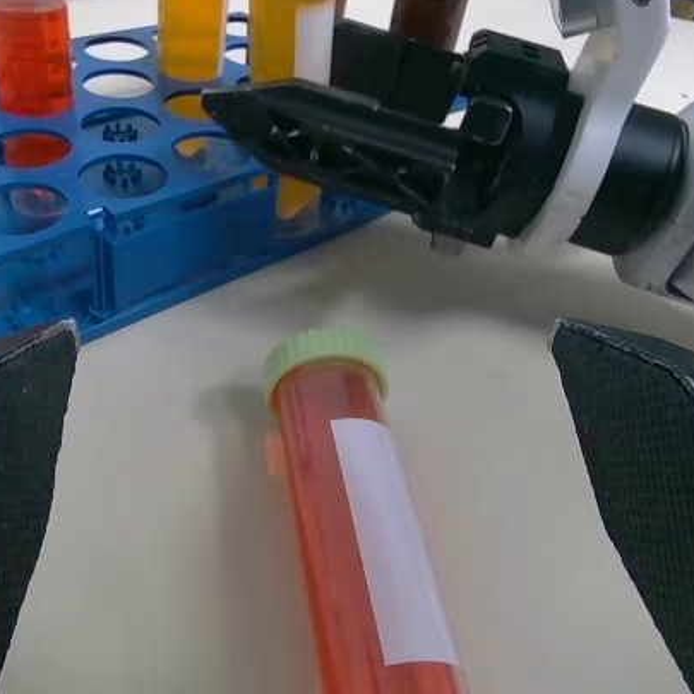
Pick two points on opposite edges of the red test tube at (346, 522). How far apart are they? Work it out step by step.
Real size ≈ 2.8 cm
Edge pixels: (298, 535), (413, 505)
Apparent size = sqrt((413 - 298)^2 + (535 - 505)^2) = 119 px
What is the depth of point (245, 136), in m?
0.20
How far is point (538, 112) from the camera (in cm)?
18.9
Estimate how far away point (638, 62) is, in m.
0.17
